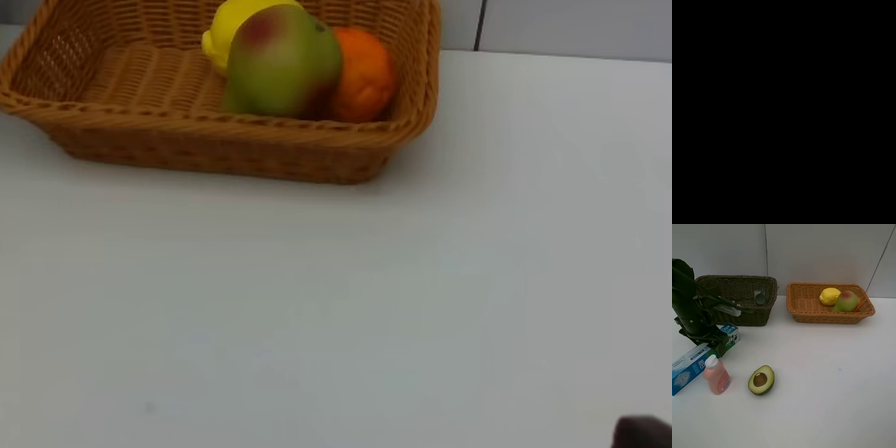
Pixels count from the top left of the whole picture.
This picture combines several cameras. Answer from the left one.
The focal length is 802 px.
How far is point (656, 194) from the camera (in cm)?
56.2
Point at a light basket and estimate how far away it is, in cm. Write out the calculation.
Location: (209, 150)
Endpoints: (2, 60), (438, 85)
Apparent size = sqrt((438 - 2)**2 + (85 - 60)**2) = 437 px
True size ~ 30.3 cm
Depth = focal length * true size / apparent size = 802 * 30.3 / 437 = 55.6 cm
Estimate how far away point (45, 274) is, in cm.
52.0
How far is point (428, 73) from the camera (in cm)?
54.3
